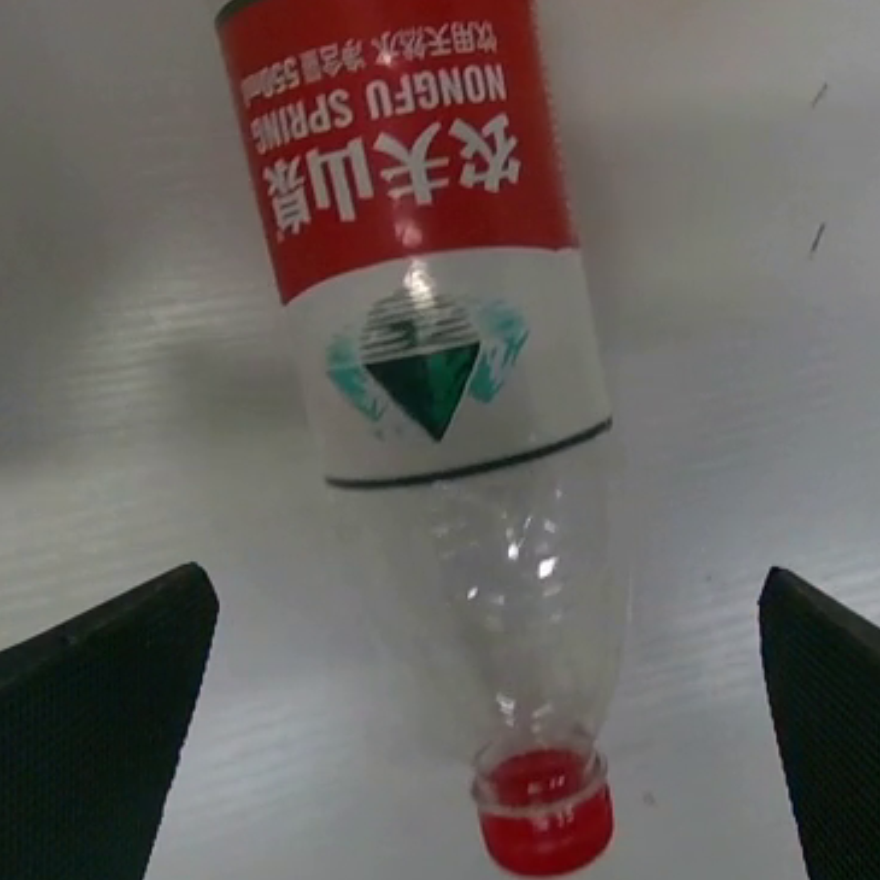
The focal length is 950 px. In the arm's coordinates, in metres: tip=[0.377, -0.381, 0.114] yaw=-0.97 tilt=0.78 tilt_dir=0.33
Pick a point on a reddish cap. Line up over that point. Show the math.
Reddish cap: pixel (548, 813)
Spot straight below the gripper: (439, 537)
Gap right in the image ≈ 0.027 m
Gap up in the image ≈ -0.067 m
Image right, in the arm's axes = (cos(yaw), sin(yaw)) = (cos(-0.97), sin(-0.97)) = (0.565, -0.825)
Image up, in the arm's axes = (-sin(yaw), cos(yaw)) = (0.825, 0.565)
Move = gap right * image right + gap up * image up = 0.027 * (0.565, -0.825) + (-0.067) * (0.825, 0.565) = (-0.040, -0.060) m
New position = tip + move = (0.377, -0.381) + (-0.040, -0.060) = (0.337, -0.441) m
Length of the move = sqrt((-0.040)^2 + (-0.060)^2) = 0.072 m
Already lined up (within 0.02 m)? 0.072 >= 0.02, so no
